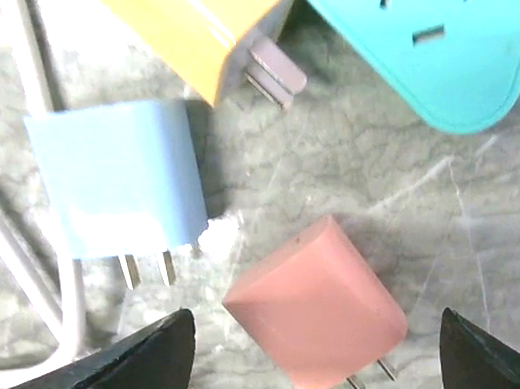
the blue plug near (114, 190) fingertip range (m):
0.069
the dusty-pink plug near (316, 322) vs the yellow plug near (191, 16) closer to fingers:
dusty-pink plug
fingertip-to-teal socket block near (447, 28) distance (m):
0.087
